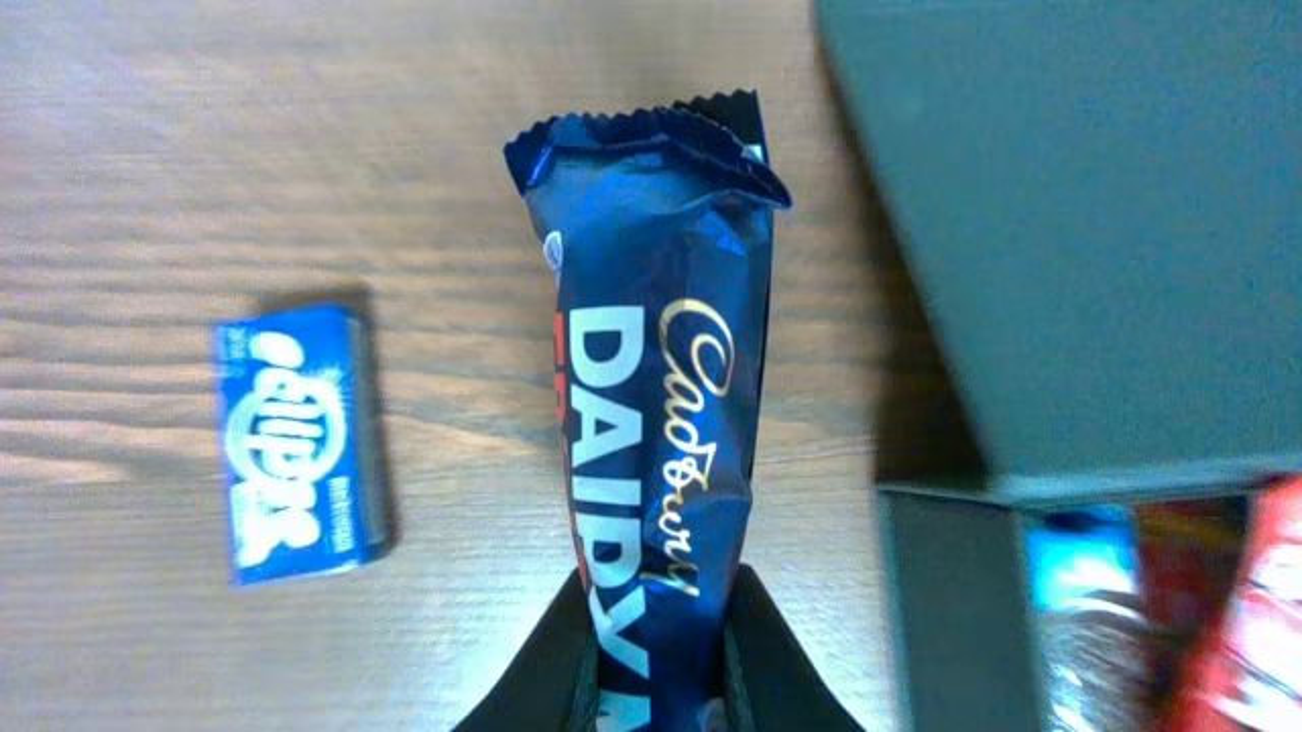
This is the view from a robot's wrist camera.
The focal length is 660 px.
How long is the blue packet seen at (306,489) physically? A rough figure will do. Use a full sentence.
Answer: The object referred to as the blue packet seen at (306,489) is roughly 3 inches long.
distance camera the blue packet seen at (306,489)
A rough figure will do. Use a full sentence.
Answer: Relative to the camera, the blue packet seen at (306,489) sits at a depth of 7 inches.
